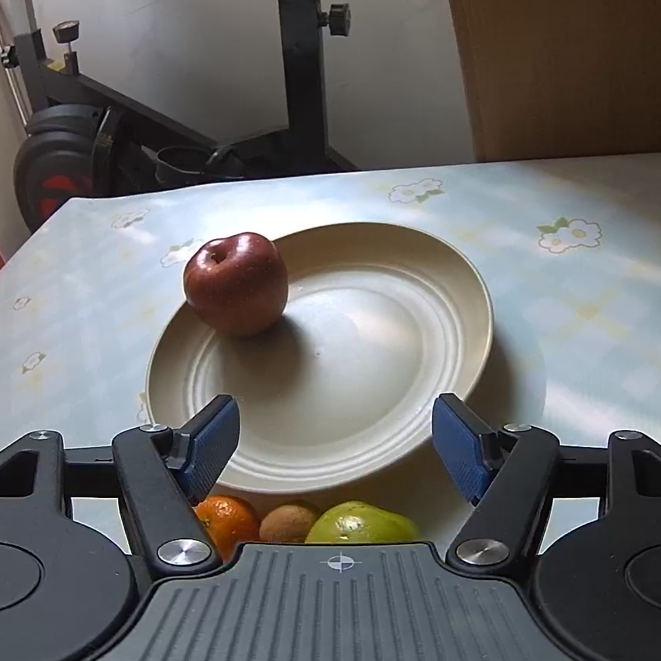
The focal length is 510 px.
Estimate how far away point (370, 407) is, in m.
0.254
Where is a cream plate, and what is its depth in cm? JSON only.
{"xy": [386, 323], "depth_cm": 29.5}
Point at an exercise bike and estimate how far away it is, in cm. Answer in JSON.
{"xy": [92, 139], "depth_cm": 90.3}
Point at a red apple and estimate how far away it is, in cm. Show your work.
Position in the image: (235, 280)
Endpoints: (186, 297), (286, 275)
Span in the image = √((286 − 186)² + (297 − 275)²) = 102 px
Real span ≈ 6.1 cm
Distance from the camera = focal length × real span / span in the image = 510 × 6.1 / 102 = 30.5 cm
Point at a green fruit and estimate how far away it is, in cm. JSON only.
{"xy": [348, 522], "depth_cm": 17.0}
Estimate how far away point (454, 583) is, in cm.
5.1
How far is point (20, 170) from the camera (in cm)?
100.5
